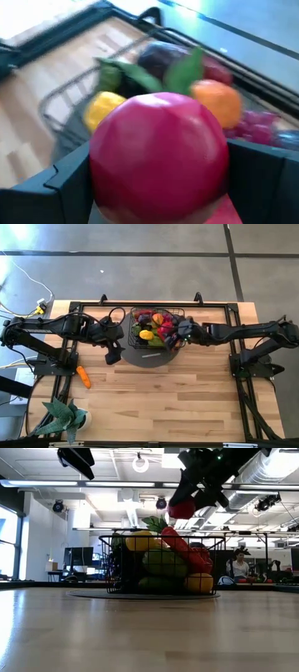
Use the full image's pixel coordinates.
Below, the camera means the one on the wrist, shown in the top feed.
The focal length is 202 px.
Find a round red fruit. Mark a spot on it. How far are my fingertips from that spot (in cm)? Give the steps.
Where the fingertips would meet: at (155, 147), depth ~ 10.9 cm
Round red fruit: at (159, 149), depth ~ 7.4 cm
Ahead = object depth - fingertip depth = 7.4 - 10.9 = -3.5 cm
Right of the fingertips ~ -0.2 cm
Down from the fingertips ~ -0.5 cm
Straight-line distance = sqrt(ahead**2 + right**2 + down**2) = sqrt((-3.5)**2 + (-0.2)**2 + (-0.5)**2) = 3.5 cm
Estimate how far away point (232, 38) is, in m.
1.727
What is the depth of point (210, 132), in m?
0.079
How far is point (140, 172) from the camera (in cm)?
7.4
